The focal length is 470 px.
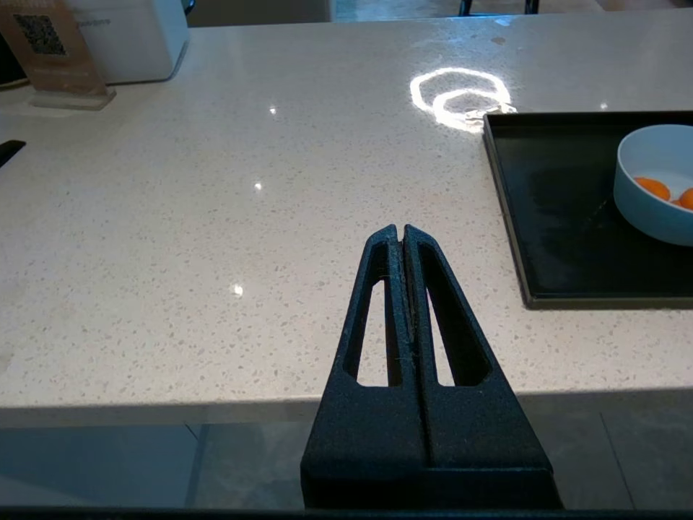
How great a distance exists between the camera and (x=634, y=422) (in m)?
1.10

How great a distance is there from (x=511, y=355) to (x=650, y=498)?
38.24 inches

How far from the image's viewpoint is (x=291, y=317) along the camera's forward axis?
368mm

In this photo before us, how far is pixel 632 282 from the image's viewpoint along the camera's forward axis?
37.0cm

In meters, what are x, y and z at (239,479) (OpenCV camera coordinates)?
(-0.247, 0.506, 1.076)

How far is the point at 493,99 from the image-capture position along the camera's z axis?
0.56m

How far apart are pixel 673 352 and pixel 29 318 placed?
497 millimetres

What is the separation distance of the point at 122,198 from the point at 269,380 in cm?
25.9

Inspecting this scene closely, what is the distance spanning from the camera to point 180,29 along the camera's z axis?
2.077 ft

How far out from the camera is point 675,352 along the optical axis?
332mm

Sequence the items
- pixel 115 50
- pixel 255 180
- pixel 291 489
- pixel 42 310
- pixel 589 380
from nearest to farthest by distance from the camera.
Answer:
pixel 589 380 → pixel 42 310 → pixel 255 180 → pixel 115 50 → pixel 291 489

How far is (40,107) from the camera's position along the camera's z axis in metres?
0.59

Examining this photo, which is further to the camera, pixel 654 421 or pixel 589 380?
pixel 654 421

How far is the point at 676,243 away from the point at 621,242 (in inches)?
1.60

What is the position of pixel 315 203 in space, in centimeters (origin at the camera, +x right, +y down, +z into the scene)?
(-2.9, -5.4, 45.1)

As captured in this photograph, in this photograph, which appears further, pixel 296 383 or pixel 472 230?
pixel 472 230

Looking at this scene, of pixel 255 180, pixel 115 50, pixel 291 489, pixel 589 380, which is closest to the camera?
pixel 589 380

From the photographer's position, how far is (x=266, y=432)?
3.744ft

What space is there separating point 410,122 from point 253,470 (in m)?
0.90

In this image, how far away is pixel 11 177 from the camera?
49.9cm

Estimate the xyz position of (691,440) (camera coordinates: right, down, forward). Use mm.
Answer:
(819, 430, 1067)

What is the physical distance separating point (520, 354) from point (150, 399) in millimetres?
265

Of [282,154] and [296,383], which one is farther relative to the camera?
[282,154]
